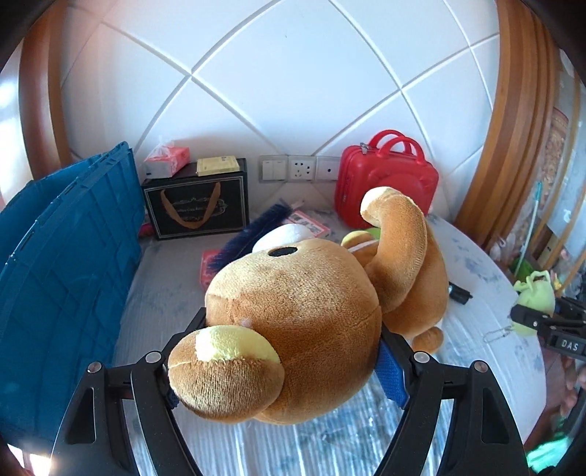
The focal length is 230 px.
Input: What's farther from the viewpoint: the point at (266,401) or the point at (357,186)?
Output: the point at (357,186)
Input: What's farther from the viewpoint: the point at (360,103) or the point at (106,290)?
Output: the point at (360,103)
Input: i need the depth for the point at (363,152)
Report lengths in centimeters. A rough figure will do.
Output: 51cm
Input: Can you tell how far the point at (173,271) is from the camera, in centimeters? A rough figure will do.
Output: 50cm
Input: I want to know how far the point at (366,182) is from the camera. Report lengths in centimeters. A rough figure will do.
Output: 53cm
